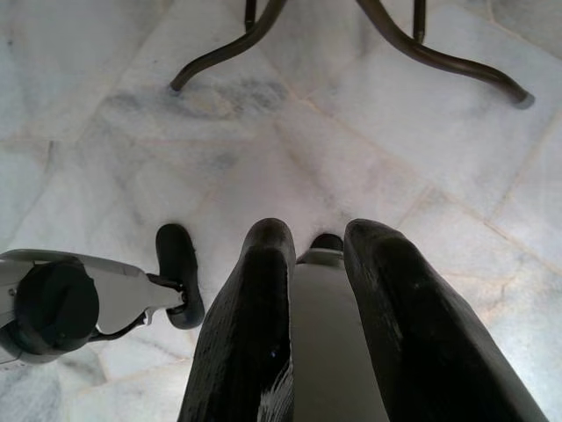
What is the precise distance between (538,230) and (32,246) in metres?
0.978

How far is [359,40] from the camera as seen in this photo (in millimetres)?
666

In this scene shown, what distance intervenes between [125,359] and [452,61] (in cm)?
77.7

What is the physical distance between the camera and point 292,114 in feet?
2.213

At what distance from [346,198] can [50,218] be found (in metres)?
0.622

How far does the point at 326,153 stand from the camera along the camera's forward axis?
0.658m

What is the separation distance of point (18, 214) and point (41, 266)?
566mm

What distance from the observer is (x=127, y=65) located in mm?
753

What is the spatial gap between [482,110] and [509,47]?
0.123 m

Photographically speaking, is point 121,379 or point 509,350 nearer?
point 509,350

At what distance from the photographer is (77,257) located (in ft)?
1.233

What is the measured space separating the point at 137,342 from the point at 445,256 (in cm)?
59.8

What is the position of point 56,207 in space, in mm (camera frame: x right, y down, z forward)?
(-481, -5, 750)

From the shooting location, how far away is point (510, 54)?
62.2 centimetres

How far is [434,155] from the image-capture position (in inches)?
24.71

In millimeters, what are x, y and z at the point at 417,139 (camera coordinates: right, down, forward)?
(244, -127, 635)

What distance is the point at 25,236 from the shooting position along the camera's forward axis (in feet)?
2.491

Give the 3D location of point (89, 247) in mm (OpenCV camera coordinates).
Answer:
(-398, 77, 726)

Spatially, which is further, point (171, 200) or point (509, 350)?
point (171, 200)

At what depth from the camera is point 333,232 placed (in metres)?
0.644
